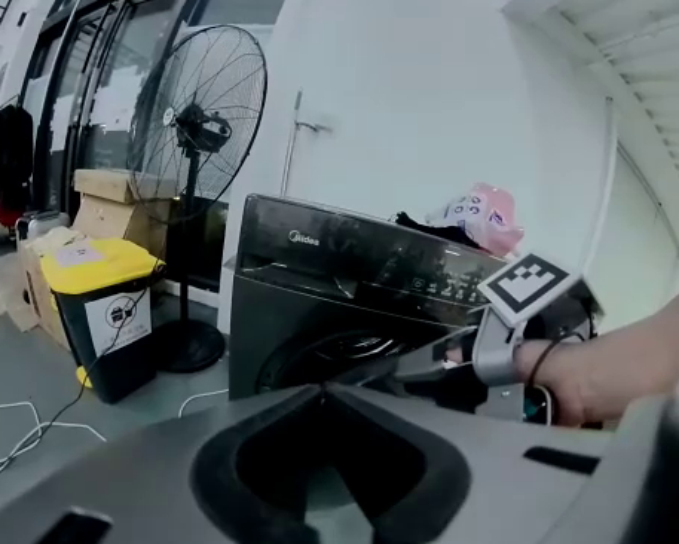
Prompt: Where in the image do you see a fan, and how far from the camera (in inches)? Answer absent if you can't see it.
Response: x=196, y=138, 27.3 in

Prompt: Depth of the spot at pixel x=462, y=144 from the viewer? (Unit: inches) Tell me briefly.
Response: Roughly 38.1 in from the viewpoint.

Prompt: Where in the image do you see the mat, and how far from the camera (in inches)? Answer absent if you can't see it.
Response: absent

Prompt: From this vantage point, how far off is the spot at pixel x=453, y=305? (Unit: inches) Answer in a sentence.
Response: The depth is 14.3 in.

